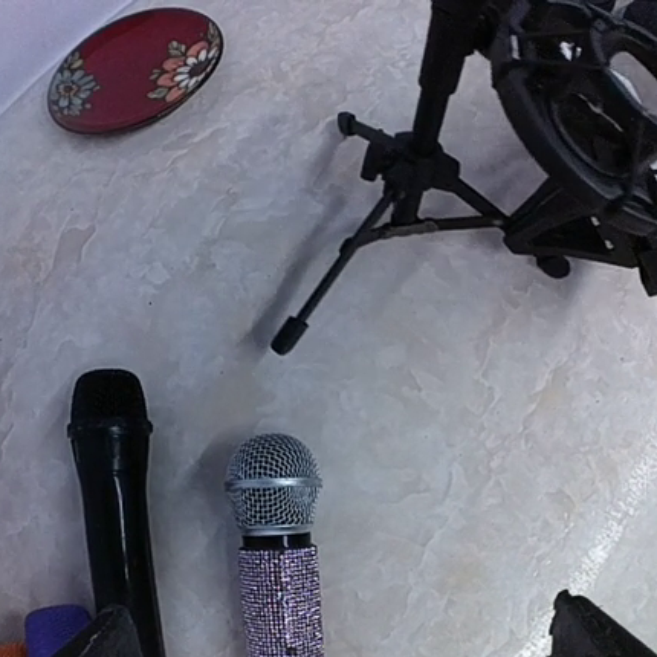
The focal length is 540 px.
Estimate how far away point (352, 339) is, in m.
0.32
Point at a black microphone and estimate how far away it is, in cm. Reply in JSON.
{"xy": [116, 489], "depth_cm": 26.6}
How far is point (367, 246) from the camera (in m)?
0.34
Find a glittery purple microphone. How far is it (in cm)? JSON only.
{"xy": [280, 598], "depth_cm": 24.2}
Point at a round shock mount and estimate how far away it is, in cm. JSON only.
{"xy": [598, 100], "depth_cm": 14.1}
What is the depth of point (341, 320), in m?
0.33
